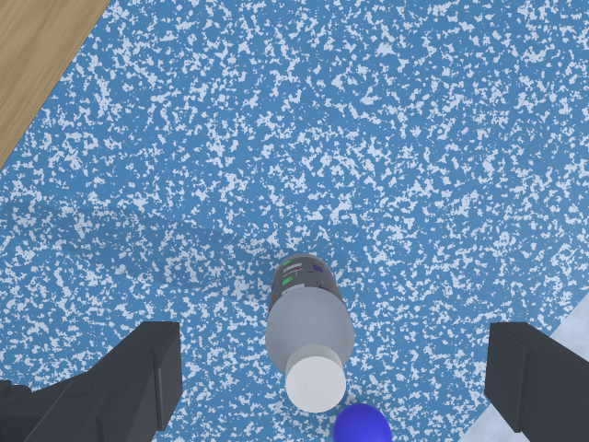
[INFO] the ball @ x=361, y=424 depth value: 33.1 cm
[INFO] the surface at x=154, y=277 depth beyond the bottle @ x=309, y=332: 14.4 cm
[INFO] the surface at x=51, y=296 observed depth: 35.5 cm
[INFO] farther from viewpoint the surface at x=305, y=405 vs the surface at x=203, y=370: The surface at x=203, y=370
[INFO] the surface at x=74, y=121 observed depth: 33.4 cm
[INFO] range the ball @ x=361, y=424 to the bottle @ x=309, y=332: 17.5 cm
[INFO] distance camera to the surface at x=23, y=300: 35.5 cm
